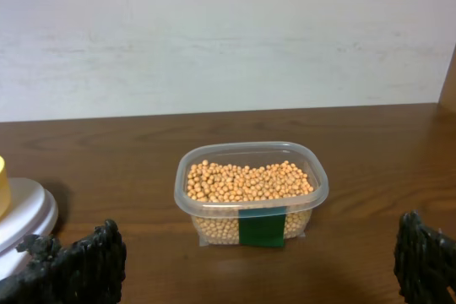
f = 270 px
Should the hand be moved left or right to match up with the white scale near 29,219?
Left.
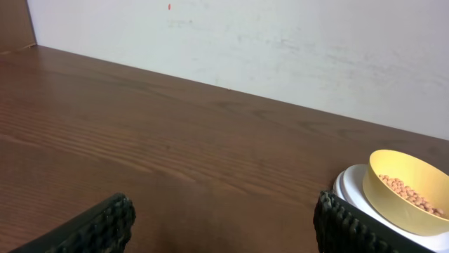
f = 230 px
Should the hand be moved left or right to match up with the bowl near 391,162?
Right.
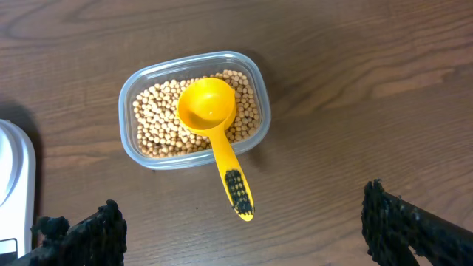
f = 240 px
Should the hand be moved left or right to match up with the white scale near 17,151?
Left.
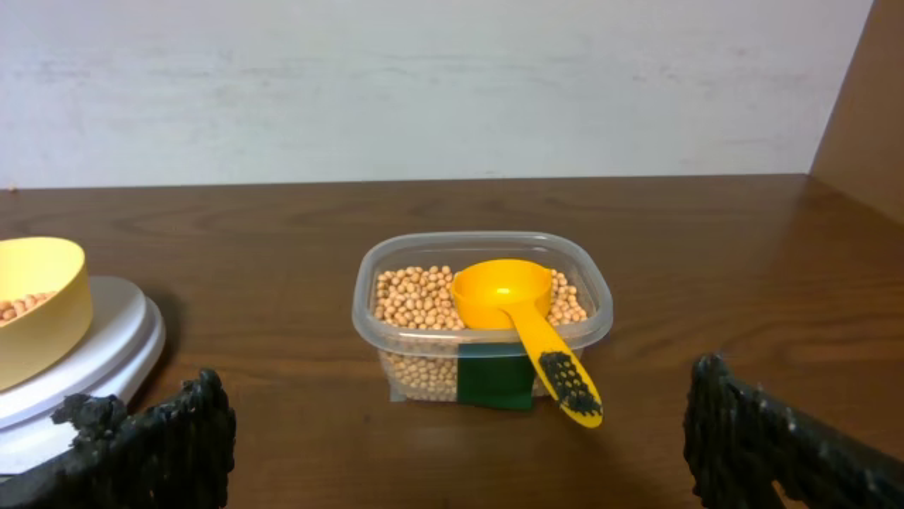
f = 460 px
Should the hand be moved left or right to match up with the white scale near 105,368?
Left.
